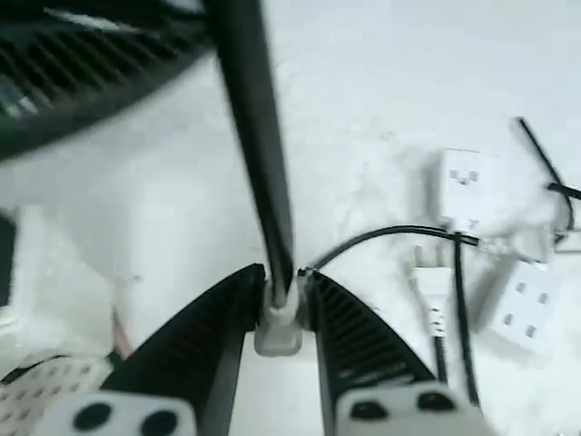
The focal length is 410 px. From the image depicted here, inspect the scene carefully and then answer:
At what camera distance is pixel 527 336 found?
0.214 metres

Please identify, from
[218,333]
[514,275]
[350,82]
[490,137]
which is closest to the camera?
[218,333]

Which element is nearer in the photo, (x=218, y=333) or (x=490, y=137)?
(x=218, y=333)

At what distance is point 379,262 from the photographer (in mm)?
255

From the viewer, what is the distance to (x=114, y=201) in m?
0.280

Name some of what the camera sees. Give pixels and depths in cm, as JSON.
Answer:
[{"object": "held plug", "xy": [276, 331], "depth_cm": 11.8}]

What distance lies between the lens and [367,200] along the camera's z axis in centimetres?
28.0

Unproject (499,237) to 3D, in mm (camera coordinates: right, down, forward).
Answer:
(136, 15, 263)

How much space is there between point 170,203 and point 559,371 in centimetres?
25.0

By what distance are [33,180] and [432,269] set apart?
27.4 centimetres

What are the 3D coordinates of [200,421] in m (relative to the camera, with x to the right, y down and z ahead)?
(-0.015, 0.036, 0.072)

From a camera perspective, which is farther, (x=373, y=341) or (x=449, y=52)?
(x=449, y=52)

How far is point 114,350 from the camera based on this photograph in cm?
22.9

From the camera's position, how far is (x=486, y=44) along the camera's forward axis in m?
0.359

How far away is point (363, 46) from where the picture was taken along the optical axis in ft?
1.189

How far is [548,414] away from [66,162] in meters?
0.336

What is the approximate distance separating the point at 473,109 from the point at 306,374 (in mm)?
236

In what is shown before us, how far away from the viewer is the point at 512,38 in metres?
0.363
